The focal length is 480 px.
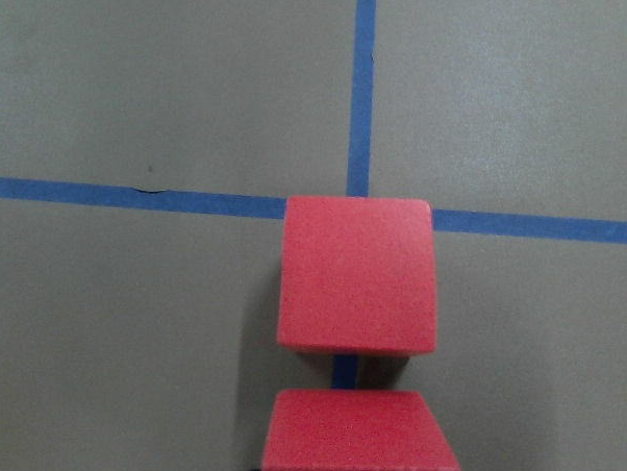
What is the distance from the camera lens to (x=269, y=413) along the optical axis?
0.193 metres

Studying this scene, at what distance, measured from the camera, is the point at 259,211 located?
218mm

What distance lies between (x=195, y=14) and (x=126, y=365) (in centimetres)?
17.7

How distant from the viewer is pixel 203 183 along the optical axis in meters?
0.223

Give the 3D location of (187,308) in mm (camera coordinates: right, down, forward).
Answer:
(-54, 32, 207)

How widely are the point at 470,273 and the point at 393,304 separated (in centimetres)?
6.5

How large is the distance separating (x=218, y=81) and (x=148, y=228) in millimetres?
81

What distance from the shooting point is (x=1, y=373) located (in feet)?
0.667

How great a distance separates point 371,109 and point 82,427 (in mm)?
187

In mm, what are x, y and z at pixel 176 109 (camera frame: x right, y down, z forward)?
(-67, -61, 234)

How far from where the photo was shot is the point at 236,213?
8.58 inches

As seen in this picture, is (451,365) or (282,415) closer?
(282,415)

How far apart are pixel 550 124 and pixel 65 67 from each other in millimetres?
241

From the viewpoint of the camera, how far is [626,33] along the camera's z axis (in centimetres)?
23.4

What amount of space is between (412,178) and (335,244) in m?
0.074

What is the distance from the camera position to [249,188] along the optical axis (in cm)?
22.1

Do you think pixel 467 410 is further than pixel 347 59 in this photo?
No

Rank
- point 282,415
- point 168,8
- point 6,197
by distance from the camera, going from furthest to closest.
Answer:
point 168,8, point 6,197, point 282,415

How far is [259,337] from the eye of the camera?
202mm

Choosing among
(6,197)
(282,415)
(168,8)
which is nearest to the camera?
(282,415)

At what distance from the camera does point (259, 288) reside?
208 mm

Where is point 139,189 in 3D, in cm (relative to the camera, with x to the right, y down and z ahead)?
(-8.1, -2.2, 22.4)
